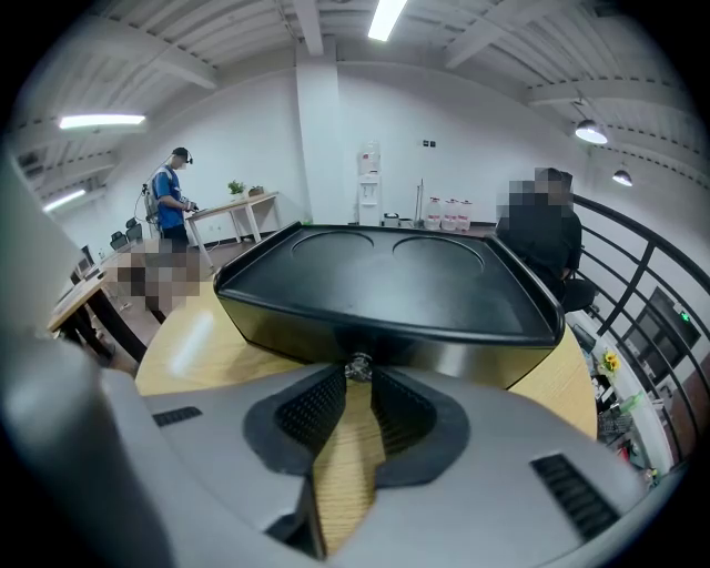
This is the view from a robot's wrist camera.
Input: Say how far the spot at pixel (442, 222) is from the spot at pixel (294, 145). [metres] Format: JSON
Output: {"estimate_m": 2.56}
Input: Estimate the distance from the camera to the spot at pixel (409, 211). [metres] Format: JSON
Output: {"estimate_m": 2.55}
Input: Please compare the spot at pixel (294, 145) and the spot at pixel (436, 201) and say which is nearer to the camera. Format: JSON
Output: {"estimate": "spot at pixel (294, 145)"}
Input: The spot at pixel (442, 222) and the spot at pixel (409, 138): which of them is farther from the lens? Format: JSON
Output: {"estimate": "spot at pixel (442, 222)"}
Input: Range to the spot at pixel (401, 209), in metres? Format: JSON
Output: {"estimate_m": 2.53}
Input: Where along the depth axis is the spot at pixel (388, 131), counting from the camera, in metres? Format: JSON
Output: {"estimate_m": 1.90}
